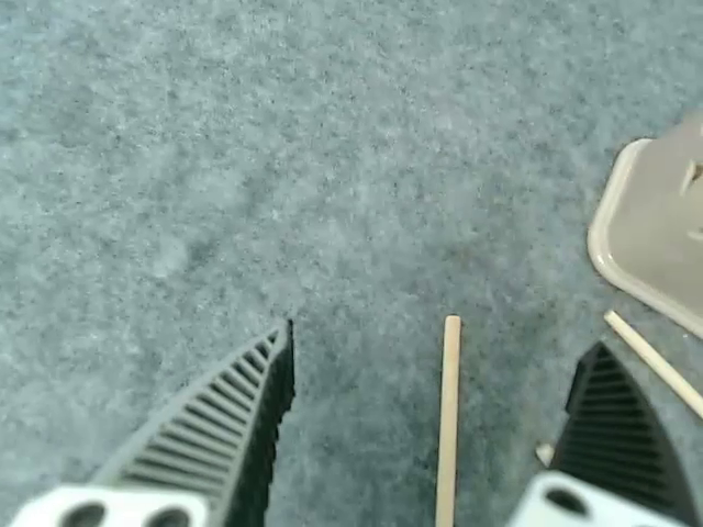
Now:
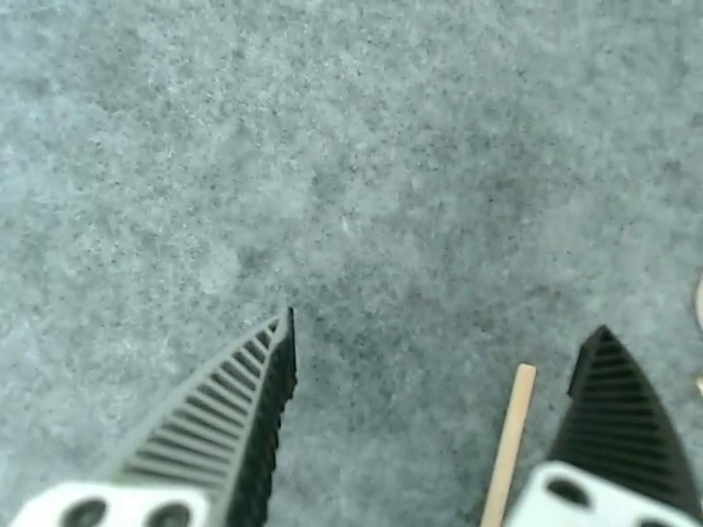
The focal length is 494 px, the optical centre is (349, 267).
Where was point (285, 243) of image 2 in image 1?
[227, 236]
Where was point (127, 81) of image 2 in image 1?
[83, 124]
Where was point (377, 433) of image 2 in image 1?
[328, 392]
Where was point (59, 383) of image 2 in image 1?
[33, 378]
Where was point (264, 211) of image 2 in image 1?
[205, 212]
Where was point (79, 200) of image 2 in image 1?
[46, 219]
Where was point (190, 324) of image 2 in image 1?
[149, 313]
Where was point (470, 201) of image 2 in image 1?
[380, 187]
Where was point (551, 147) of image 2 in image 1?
[439, 140]
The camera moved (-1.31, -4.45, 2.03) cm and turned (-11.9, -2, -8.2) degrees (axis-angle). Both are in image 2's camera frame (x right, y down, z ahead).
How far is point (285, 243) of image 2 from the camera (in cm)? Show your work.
Match in image 1: (227, 236)
Lens distortion: small
Corrected for the turn = (227, 236) rotated by (11.9, 2, 8.2) degrees = (254, 114)
Parallax in y = 114 - 243 = -129 px
Pixels from centre = 114 - 267 = -153 px
Depth = (focal length * move down - pixels from centre * move ahead) / parallax = (494 * (-4.45) - (-153) * 2.03) / (-129) = (-2198.3 - (-310.59)) / (-129) = -1887.71 / (-129) = 14.6 cm
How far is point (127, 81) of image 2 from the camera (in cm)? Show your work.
Match in image 1: (83, 124)
Lens distortion: small
Corrected for the turn = (83, 124) rotated by (11.9, 2, 8.2) degrees = (113, -32)
Parallax in y = -32 - 81 = -113 px
Pixels from centre = -32 - 267 = -299 px
Depth = (focal length * move down - pixels from centre * move ahead) / parallax = (494 * (-4.45) - (-299) * 2.03) / (-113) = (-2198.3 - (-606.97)) / (-113) = -1591.33 / (-113) = 14.1 cm
